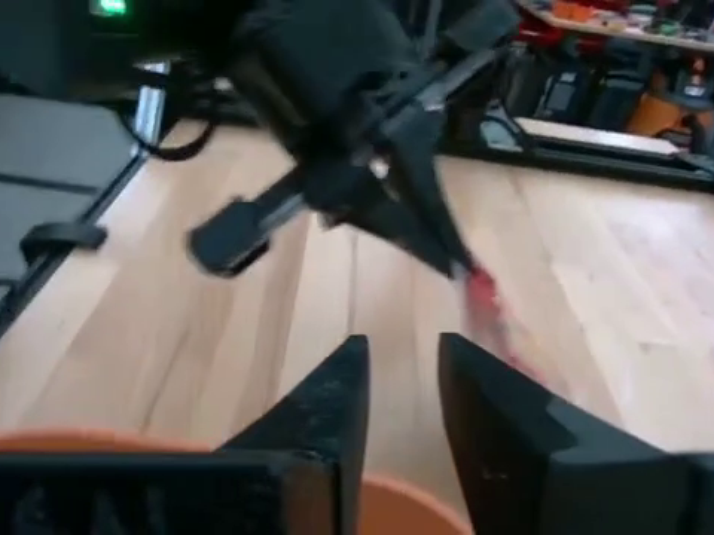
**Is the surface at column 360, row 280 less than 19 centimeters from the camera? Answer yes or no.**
No.

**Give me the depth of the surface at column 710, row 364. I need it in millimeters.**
382 millimeters.

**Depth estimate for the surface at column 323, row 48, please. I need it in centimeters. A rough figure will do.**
18 centimeters.

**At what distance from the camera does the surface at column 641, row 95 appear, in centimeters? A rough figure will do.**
265 centimeters.

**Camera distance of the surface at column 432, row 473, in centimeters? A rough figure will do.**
28 centimeters.

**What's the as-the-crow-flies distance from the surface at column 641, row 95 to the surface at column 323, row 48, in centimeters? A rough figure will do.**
307 centimeters.

